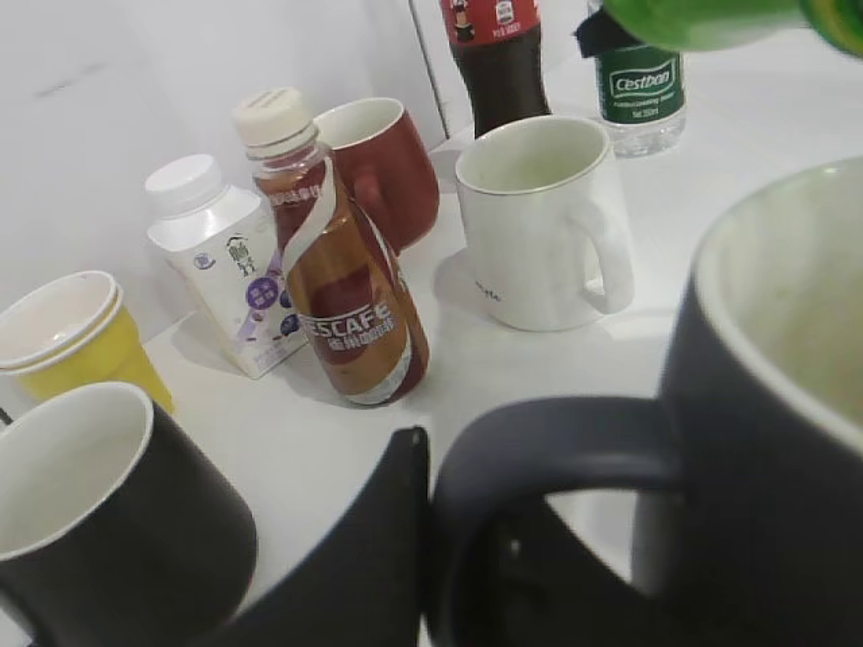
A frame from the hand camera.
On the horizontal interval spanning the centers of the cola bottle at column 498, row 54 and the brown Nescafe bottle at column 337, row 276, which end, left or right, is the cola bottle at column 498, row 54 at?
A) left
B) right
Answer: B)
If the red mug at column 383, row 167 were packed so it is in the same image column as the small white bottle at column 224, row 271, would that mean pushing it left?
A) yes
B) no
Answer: A)
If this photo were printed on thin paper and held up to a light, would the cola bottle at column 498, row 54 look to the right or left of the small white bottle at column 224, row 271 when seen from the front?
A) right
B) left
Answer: A)
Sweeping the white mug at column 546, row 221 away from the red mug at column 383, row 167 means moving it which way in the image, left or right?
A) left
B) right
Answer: B)
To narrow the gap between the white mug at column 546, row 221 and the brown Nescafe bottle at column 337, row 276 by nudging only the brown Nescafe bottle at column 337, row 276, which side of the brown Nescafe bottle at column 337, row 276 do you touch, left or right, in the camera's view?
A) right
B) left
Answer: B)
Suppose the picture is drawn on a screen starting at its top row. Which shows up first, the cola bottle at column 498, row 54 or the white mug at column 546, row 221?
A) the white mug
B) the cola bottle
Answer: B)
